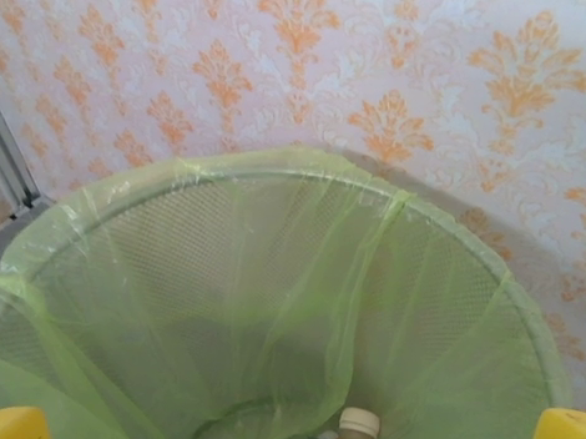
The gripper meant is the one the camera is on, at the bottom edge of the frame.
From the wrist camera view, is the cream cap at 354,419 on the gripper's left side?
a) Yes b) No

b) No

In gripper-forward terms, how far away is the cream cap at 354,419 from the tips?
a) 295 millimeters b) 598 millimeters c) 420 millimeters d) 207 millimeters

d) 207 millimeters

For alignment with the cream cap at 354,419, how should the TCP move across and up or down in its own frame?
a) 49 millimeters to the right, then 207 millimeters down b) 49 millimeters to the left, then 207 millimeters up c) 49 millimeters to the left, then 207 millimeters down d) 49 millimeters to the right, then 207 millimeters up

a) 49 millimeters to the right, then 207 millimeters down

